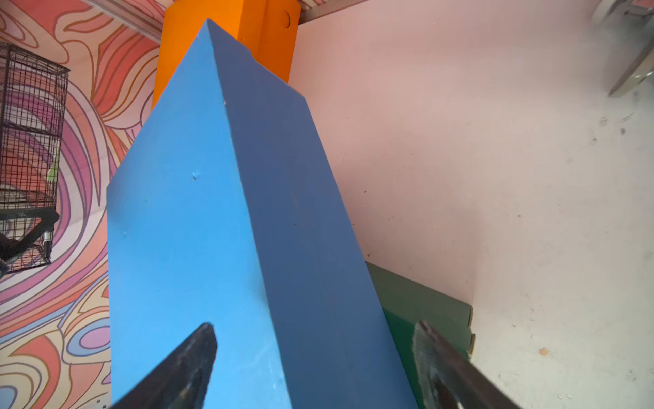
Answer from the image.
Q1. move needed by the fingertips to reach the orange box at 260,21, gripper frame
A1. Left 3.9 inches, up 6.7 inches, forward 15.7 inches.

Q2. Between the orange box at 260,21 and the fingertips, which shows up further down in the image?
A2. The fingertips.

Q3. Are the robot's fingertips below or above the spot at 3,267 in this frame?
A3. Below.

